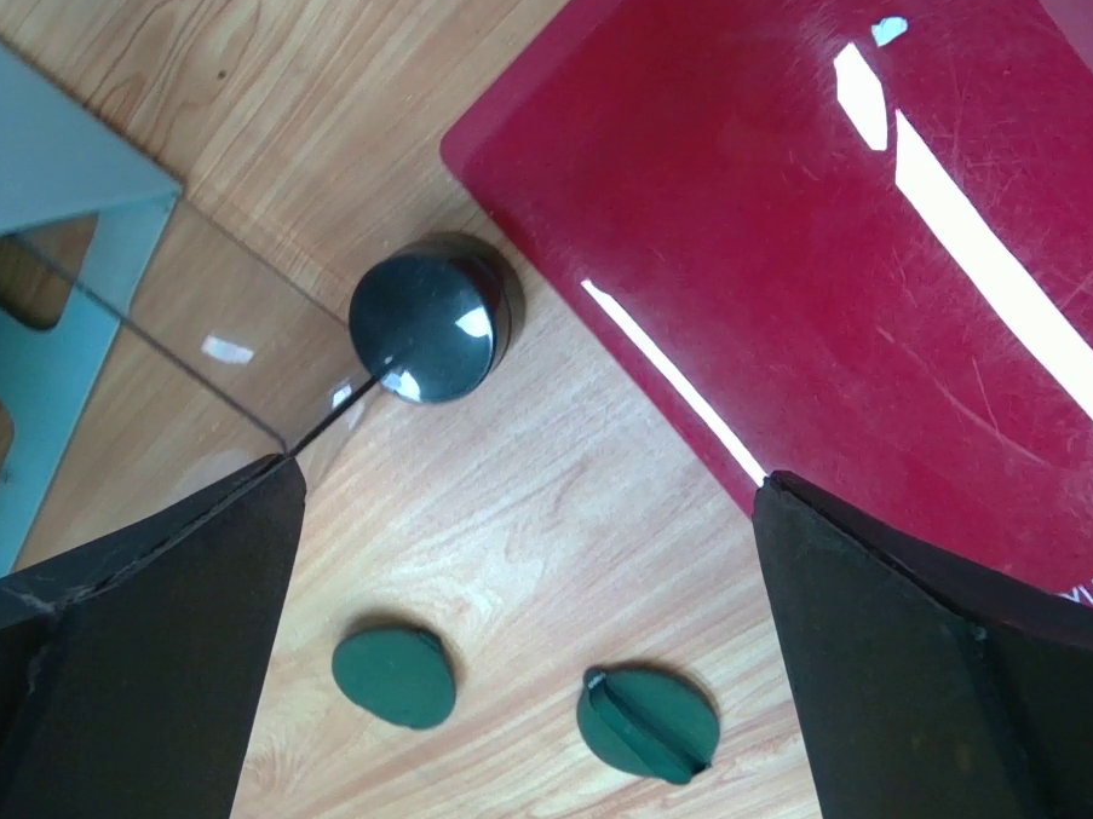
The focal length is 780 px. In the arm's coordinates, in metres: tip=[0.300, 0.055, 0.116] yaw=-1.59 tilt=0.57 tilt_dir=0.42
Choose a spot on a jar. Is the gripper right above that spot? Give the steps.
Jar: pixel (427, 326)
Where the gripper would land: (614, 340)
Gap right in the picture ≈ -0.047 m
Gap up in the picture ≈ 0.011 m
Picture right, in the arm's axes = (cos(yaw), sin(yaw)) = (cos(-1.59), sin(-1.59)) = (-0.019, -1.000)
Picture up, in the arm's axes = (-sin(yaw), cos(yaw)) = (1.000, -0.019)
Move = gap right * picture right + gap up * picture up = -0.047 * (-0.019, -1.000) + 0.011 * (1.000, -0.019) = (0.012, 0.047) m
New position = tip + move = (0.300, 0.055) + (0.012, 0.047) = (0.312, 0.102) m
Distance to move = sqrt(0.012^2 + 0.047^2) = 0.049 m
Lined up (within 0.02 m)? 0.049 >= 0.02, so no
